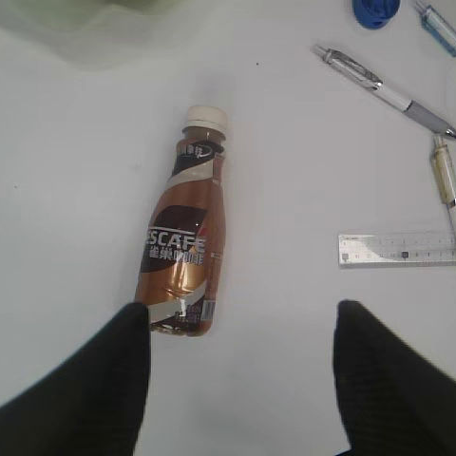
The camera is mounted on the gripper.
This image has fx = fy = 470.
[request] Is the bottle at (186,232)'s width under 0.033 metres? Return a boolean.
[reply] False
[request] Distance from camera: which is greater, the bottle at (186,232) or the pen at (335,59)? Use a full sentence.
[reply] In this photo, of the bottle at (186,232) and the pen at (335,59), the more distant one is the pen.
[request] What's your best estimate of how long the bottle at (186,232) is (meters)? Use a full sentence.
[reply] The longest side of the bottle at (186,232) is approximately 0.161 metres.
